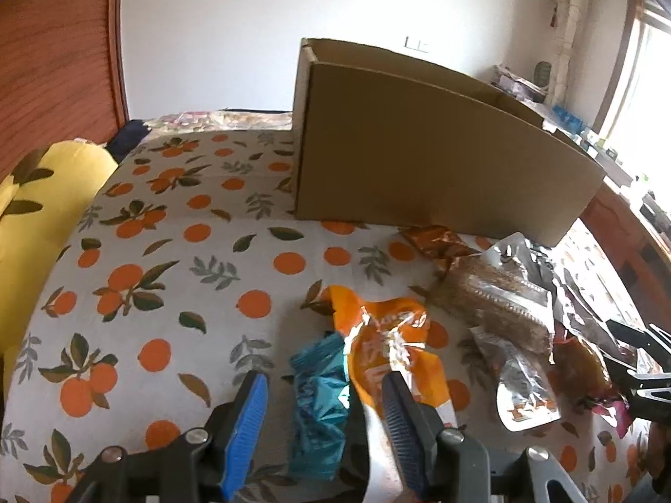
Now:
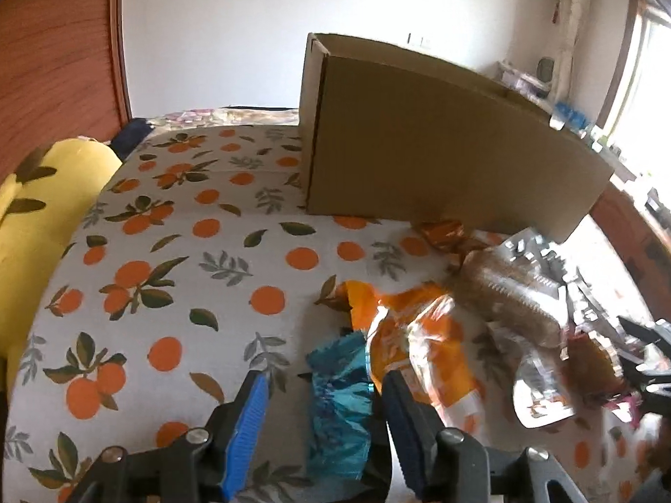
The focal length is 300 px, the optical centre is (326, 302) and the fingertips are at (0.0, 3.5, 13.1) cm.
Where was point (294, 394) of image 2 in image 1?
[277, 396]
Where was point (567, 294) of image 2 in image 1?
[555, 299]
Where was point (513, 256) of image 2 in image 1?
[500, 261]
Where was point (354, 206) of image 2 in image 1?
[343, 211]
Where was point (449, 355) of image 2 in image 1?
[427, 363]
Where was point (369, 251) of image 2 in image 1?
[356, 256]
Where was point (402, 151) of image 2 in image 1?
[388, 158]
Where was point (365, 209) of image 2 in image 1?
[354, 214]
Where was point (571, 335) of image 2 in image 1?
[560, 339]
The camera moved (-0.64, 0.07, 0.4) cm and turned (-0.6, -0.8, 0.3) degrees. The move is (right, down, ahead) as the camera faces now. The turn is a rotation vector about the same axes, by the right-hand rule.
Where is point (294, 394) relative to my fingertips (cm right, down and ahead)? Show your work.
Same point in image 1: (277, 396)
Lens distortion: small
With the camera's turn undone = (277, 396) rotated by (0.6, 0.8, -0.3) degrees = (282, 393)
Shift in x = 282 - 294 = -12 px
Pixels from centre = 282 - 326 = -44 px
Depth = (focal length * move right - pixels from centre * move ahead) / shift = (300 * (-0.64) - (-44) * 0.4) / (-12) = (-192 - (-17.6)) / (-12) = -174.4 / (-12) = 14.5 cm
Right of the camera ≈ -1.6 cm
Down from the camera ≈ 4.7 cm
From the fingertips = (right, down, depth) - fingertips = (-1.6, 4.7, 14.5) - (0.0, 3.5, 13.1) = (-1.6, 1.2, 1.4) cm
Between the fingers? maybe
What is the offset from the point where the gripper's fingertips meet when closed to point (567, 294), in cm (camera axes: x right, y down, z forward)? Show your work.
Same point in image 1: (555, 299)
Lens distortion: too large to triangulate
Depth by eye ≈ 17.0 cm
Right of the camera ≈ 18.1 cm
Down from the camera ≈ -0.5 cm
From the fingertips = (right, down, depth) - fingertips = (18.1, -0.5, 17.0) - (0.0, 3.5, 13.1) = (18.1, -4.0, 3.9) cm
Between the fingers? no
